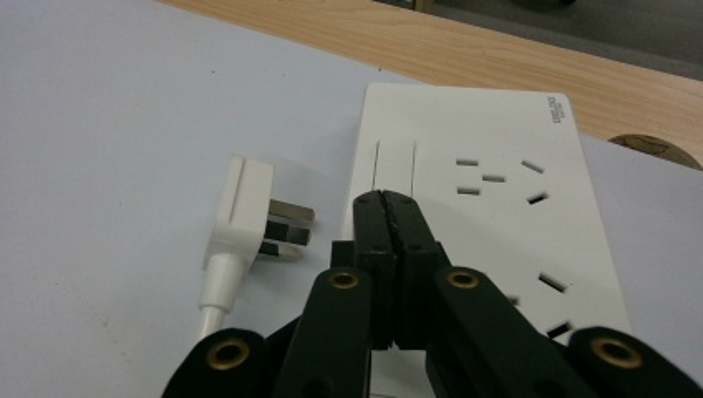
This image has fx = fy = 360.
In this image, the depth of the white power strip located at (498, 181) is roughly 0.128 m.
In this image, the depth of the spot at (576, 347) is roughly 0.055 m.
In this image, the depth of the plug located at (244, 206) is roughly 0.116 m.
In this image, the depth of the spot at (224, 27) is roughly 0.234 m.
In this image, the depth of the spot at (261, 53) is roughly 0.217 m.
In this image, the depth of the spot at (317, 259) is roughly 0.141 m.
